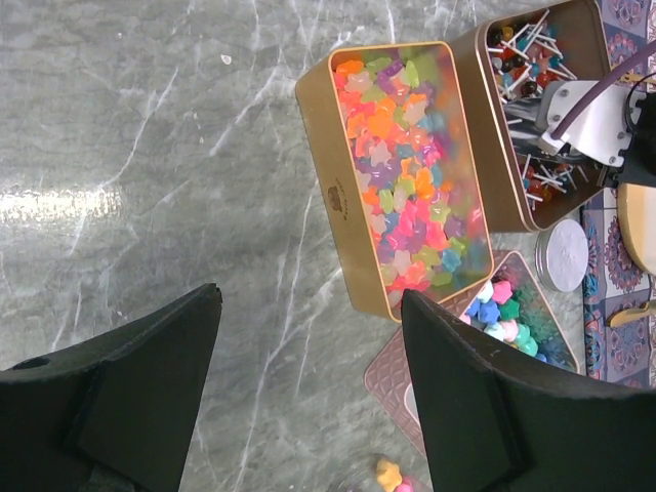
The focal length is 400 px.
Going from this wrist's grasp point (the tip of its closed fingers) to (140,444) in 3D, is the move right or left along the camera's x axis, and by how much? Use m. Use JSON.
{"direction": "left", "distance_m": 0.036}

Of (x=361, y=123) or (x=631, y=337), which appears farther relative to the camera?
(x=631, y=337)

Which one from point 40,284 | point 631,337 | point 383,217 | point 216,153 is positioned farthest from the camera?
point 631,337

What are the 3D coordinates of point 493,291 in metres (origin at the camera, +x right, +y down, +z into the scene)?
(0.160, 0.041, 0.383)

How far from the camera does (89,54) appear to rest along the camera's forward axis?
0.23 meters

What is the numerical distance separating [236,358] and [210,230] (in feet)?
0.30

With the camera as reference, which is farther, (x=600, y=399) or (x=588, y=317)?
(x=588, y=317)

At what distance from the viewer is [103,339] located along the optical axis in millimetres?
92

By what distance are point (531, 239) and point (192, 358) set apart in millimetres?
416

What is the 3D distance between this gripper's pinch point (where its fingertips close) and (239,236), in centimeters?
14.1

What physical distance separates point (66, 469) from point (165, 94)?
0.23 m

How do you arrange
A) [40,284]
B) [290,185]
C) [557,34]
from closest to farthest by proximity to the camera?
[40,284]
[290,185]
[557,34]

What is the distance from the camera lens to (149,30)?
0.808 ft

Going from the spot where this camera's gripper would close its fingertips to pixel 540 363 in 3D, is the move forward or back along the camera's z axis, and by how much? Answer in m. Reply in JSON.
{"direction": "back", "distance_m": 0.067}

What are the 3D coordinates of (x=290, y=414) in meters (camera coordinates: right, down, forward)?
(-0.027, 0.124, 0.299)

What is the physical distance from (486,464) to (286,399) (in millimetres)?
244

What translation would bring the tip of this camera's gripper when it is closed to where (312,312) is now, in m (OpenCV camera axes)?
(-0.005, 0.031, 0.157)

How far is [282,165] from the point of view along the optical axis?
11.48 inches

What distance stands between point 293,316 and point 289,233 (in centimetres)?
6.2

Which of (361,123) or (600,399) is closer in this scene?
(600,399)

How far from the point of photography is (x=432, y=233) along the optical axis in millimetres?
345

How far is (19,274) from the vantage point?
21.7 cm

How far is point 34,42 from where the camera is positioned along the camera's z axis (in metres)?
0.22

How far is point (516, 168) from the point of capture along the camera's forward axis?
0.33 meters

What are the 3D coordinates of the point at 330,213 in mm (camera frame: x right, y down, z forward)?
(3, -27, 307)

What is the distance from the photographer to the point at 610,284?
516mm

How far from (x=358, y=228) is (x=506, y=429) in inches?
8.69
